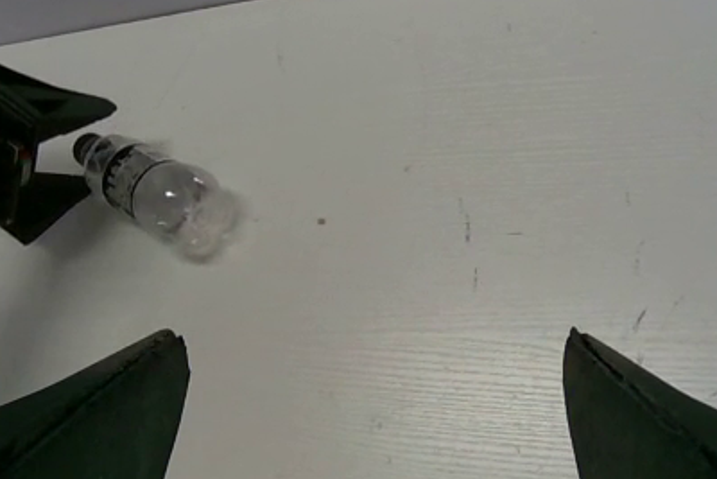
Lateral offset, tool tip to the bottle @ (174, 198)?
Just about 17.1cm left.

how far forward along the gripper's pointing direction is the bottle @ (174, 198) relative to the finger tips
Approximately 29.8cm.

